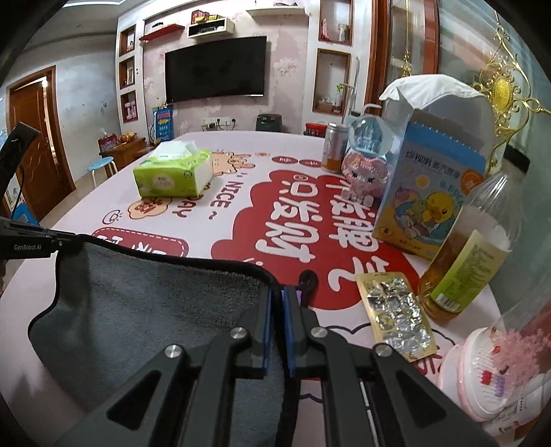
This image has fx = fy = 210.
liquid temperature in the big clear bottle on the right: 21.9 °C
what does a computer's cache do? It keeps frequently used data close at hand so it can be fetched faster.
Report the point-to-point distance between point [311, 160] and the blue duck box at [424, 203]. Looks like 0.354m.
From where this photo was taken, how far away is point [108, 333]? About 0.132m.
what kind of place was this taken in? a room in a home, at a table
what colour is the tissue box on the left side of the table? green and white
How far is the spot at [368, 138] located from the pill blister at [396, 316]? Roughly 0.358m in a straight line.
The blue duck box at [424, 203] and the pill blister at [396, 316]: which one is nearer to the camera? I'd say the pill blister.
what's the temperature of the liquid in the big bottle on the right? It's 21.9 °C.
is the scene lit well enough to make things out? Yes, it's bright and most things are easy to make out.
